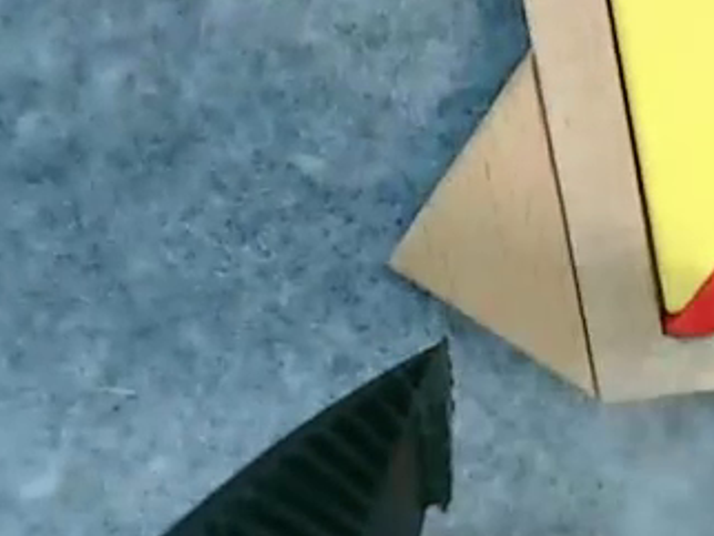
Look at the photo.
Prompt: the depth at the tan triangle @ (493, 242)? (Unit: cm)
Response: 13.2 cm

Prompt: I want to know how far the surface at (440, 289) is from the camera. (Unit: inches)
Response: 5.4 in

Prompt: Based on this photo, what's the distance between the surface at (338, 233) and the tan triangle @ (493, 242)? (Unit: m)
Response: 0.024 m

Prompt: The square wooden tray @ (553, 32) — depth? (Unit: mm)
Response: 120 mm

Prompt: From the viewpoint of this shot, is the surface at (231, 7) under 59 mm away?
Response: No

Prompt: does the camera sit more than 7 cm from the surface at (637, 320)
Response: Yes

